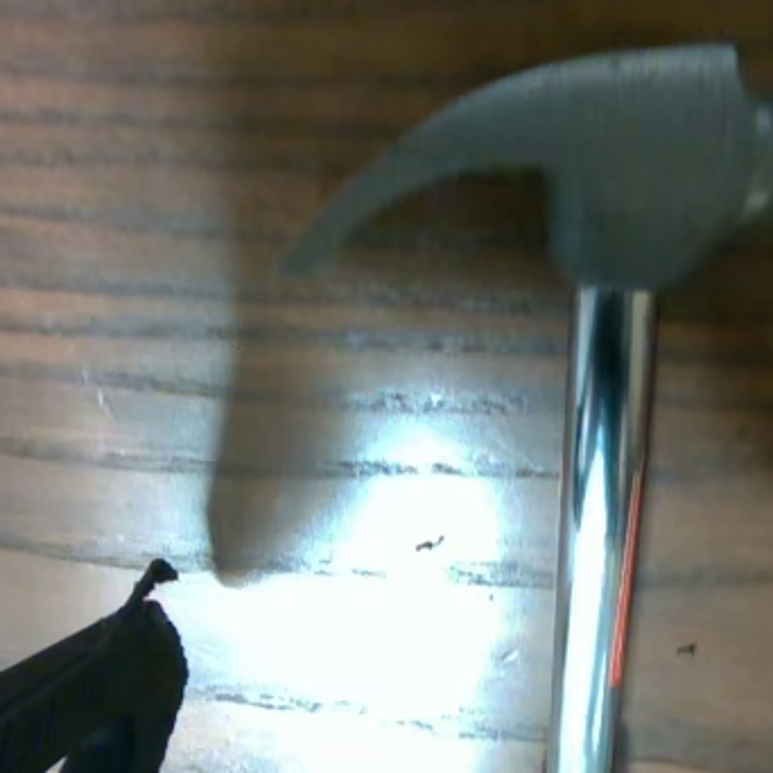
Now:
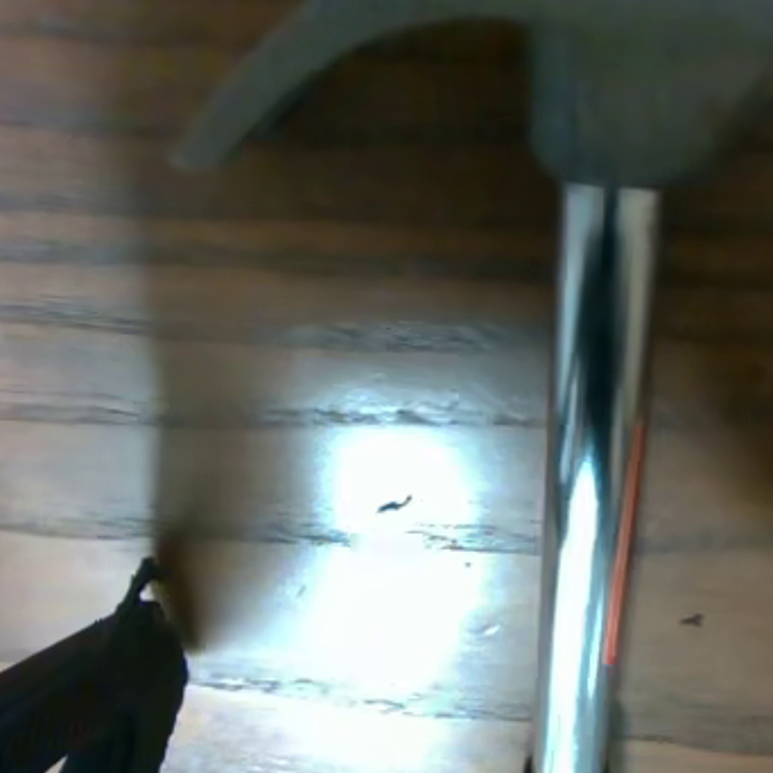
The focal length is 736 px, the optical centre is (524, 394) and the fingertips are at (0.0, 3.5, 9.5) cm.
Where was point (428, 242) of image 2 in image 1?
[465, 326]
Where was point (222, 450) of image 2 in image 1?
[284, 496]
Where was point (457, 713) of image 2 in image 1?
[479, 733]
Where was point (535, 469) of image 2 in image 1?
[551, 513]
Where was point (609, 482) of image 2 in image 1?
[615, 524]
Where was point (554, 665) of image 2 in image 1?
[566, 685]
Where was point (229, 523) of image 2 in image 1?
[285, 558]
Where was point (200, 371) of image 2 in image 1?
[269, 428]
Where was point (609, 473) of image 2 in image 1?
[615, 516]
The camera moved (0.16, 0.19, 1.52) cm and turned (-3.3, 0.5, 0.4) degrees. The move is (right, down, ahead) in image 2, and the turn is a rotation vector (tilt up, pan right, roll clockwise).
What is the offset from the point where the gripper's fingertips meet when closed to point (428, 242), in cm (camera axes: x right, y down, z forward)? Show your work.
Same point in image 1: (465, 326)
Lens distortion: small
Corrected for the turn = (465, 326) rotated by (3.3, -0.5, -0.4) degrees = (457, 283)
Shift in y = 283 - 242 = 41 px
Pixels from centre = 283 - 394 = -111 px
Depth = (focal length · move down - pixels from centre · move ahead) / shift = (736 · 0.19 - (-111) · 1.52) / 41 = (139.84 - (-168.72)) / 41 = 308.56 / 41 = 7.5 cm
Right of the camera = (x - centre x) · depth / focal length = (428 - 524) · 7.5 / 736 = -1.0 cm
Down from the camera = (y - centre y) · depth / focal length = (242 - 394) · 7.5 / 736 = -1.5 cm
Offset = (right, down, depth) - fingertips = (-1.0, -1.5, 7.5) - (0.0, 3.5, 9.5) = (-1.0, -5.0, -2.0) cm
Between the fingers? no
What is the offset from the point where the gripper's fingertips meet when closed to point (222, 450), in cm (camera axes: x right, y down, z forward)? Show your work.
Same point in image 1: (284, 496)
Lens distortion: small
Corrected for the turn = (284, 496) rotated by (3.3, -0.5, -0.4) degrees = (279, 455)
Shift in x = 279 - 222 = 57 px
Pixels from centre = 279 - 524 = -245 px
Depth = (focal length · move right - pixels from centre · move ahead) / shift = (736 · 0.16 - (-245) · 1.52) / 57 = (117.76 - (-372.4)) / 57 = 490.16 / 57 = 8.6 cm
Right of the camera = (x - centre x) · depth / focal length = (222 - 524) · 8.6 / 736 = -3.5 cm
Down from the camera = (y - centre y) · depth / focal length = (450 - 394) · 8.6 / 736 = 0.7 cm
Offset = (right, down, depth) - fingertips = (-3.5, 0.7, 8.6) - (0.0, 3.5, 9.5) = (-3.5, -2.8, -0.9) cm
Between the fingers? no
